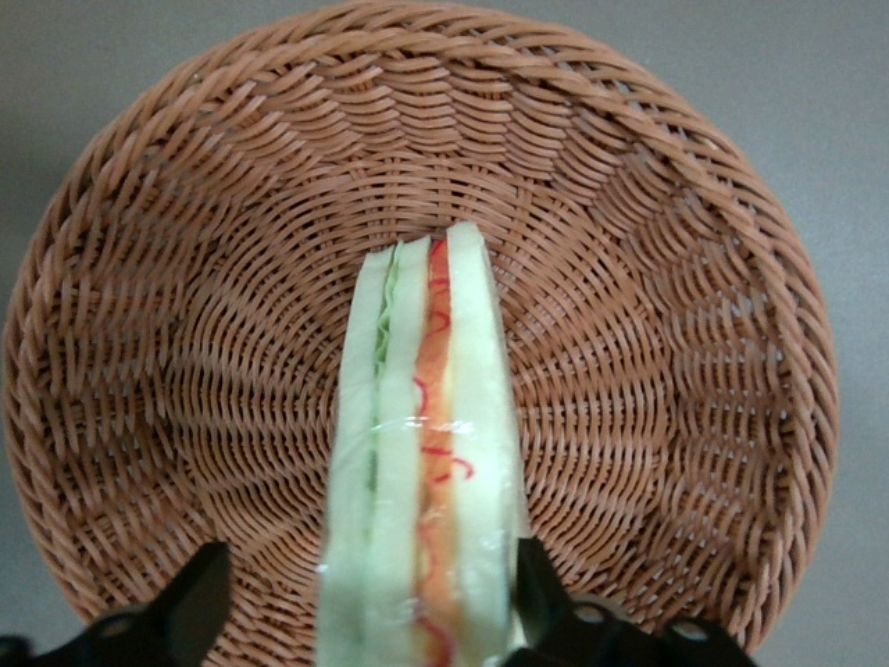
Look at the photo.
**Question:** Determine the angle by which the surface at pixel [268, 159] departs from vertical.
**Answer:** 32 deg

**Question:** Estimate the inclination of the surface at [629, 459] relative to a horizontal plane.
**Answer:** 3 deg

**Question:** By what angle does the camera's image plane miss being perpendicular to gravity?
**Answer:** 11 deg

